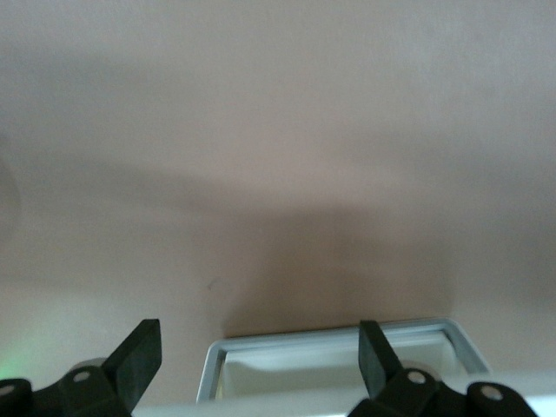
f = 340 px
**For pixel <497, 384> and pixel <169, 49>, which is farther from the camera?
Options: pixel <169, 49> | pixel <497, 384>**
pixel <169, 49>

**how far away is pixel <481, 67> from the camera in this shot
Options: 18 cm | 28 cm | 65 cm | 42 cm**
28 cm

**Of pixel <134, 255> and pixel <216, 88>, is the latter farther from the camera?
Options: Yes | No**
No

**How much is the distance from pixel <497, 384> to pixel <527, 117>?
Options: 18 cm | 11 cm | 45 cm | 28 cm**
28 cm

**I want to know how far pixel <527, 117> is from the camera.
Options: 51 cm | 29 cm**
29 cm

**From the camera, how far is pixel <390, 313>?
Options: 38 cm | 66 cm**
38 cm

